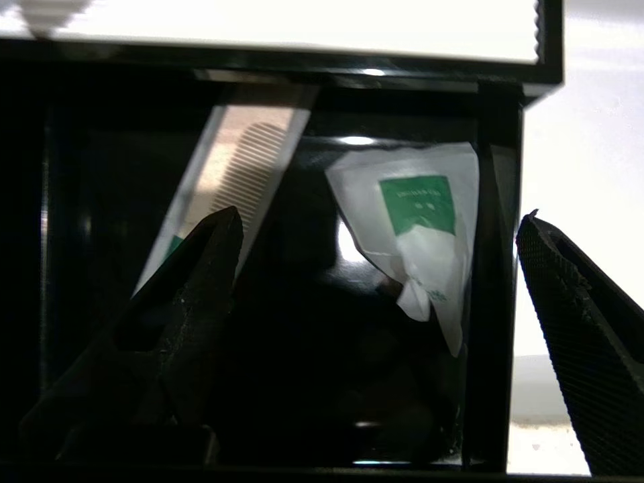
Q1. Tell me the distance from the viewpoint to the green label near (417, 221). Report lengths in cm.
A1. 17.8cm

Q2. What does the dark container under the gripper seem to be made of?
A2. It seems to be made of glossy black plastic or a similar shiny material.

Q3. Which one's further back, point (515, 454) or point (574, 160)?
A3. Point (574, 160)

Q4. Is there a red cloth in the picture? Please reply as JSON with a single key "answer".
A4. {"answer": "no"}

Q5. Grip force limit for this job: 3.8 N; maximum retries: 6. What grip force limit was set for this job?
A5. 3.8 N

Q6. The comb packet near (244, 161) is how far from the green label near (417, 221) in cm?
A6. 8.1cm

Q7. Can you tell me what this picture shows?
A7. A robot gripper's two dark fingers are seen over a shiny black container holding a crumpled whitish packet with a green patch and a long tan packet with a ridged, comb-like shape.

